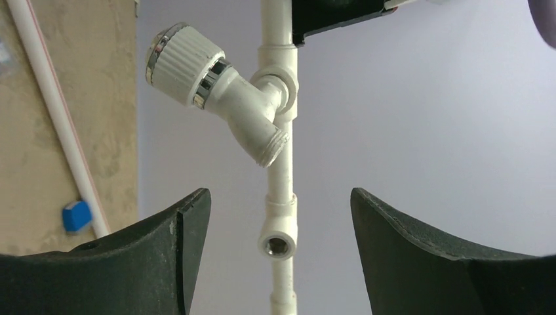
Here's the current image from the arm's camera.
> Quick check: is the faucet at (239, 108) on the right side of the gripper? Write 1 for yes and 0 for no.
0
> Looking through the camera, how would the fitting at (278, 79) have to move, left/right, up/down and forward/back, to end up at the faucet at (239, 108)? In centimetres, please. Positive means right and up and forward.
-1.9, -3.3, -6.2
